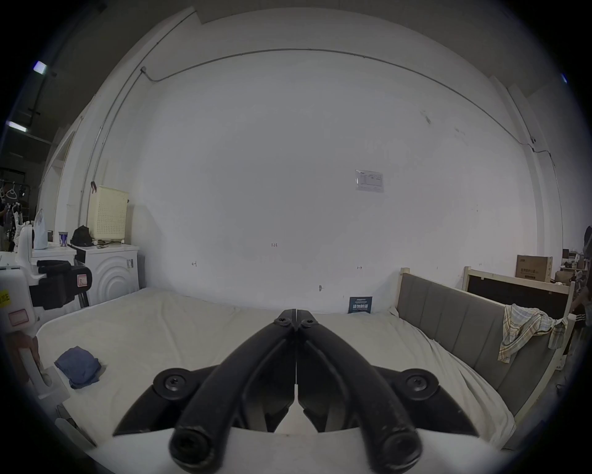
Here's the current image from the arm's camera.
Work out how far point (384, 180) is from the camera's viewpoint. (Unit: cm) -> 119.1 cm
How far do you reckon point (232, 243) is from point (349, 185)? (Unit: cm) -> 94.3 cm
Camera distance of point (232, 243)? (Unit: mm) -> 1220 mm
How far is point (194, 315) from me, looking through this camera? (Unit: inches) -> 34.5 in
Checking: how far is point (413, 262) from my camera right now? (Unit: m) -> 1.170 m
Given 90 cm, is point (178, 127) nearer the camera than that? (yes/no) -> No
